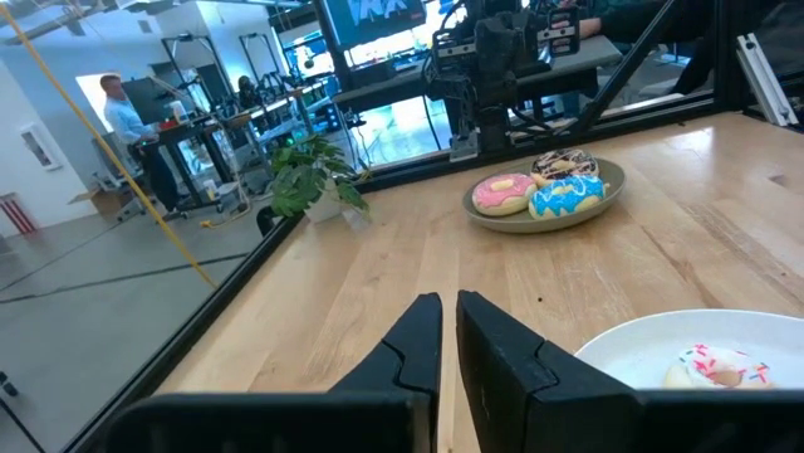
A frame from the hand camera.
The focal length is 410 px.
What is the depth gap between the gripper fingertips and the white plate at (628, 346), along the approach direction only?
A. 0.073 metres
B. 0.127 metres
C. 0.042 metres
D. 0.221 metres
B
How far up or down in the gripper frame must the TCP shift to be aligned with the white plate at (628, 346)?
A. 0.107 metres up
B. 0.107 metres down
B
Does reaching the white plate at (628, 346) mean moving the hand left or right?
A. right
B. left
A
